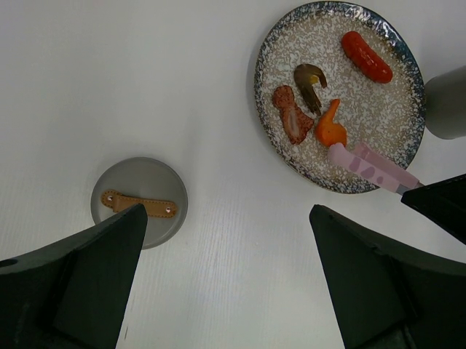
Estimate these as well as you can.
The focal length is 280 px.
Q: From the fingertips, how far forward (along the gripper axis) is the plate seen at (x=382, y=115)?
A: 0.263 m.
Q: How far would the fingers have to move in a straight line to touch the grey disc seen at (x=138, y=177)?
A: 0.202 m.
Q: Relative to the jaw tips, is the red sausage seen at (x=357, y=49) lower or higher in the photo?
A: Higher.
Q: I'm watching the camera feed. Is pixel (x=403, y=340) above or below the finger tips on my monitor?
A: Below.
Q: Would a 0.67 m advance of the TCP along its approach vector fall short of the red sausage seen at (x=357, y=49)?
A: No.
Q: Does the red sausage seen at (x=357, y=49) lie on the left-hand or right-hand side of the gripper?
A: Right.
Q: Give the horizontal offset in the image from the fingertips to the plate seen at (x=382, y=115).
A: 0.222 m right.
